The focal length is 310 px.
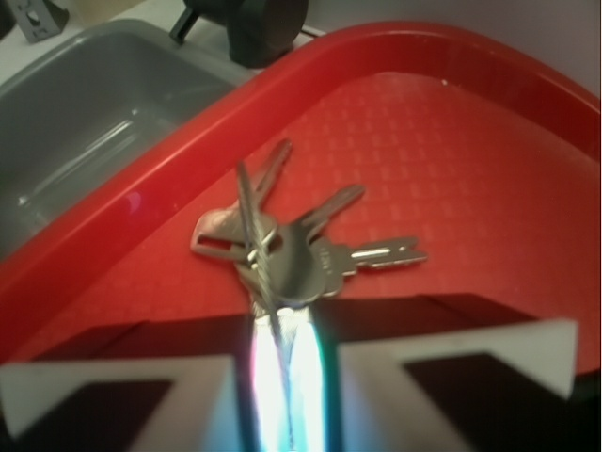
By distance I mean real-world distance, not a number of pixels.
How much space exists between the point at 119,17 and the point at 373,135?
21.5cm

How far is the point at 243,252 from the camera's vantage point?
0.09 m

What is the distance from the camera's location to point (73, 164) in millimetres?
211

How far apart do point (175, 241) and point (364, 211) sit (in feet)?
0.21

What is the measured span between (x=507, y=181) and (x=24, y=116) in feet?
0.87

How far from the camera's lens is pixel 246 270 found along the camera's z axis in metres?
0.09

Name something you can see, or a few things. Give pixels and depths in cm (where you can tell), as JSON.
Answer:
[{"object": "keys", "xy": [293, 256], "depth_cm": 9.0}, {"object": "thin wire ring", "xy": [250, 212]}]

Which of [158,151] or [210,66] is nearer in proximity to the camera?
[158,151]

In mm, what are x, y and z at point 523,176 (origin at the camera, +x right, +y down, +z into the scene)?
(83, -19, 103)

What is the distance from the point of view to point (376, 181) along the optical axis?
0.351 feet

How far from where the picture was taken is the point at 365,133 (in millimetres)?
119

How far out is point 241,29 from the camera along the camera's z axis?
0.14 metres

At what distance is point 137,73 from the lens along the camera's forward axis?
20.6cm

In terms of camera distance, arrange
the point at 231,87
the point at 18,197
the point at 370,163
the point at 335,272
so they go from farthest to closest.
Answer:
the point at 18,197 → the point at 231,87 → the point at 370,163 → the point at 335,272

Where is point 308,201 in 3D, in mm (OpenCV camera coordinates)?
(8, -10, 105)

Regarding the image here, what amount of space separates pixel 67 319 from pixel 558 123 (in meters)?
0.19

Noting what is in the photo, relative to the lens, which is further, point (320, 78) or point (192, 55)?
point (192, 55)

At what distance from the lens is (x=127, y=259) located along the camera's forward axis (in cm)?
10.0
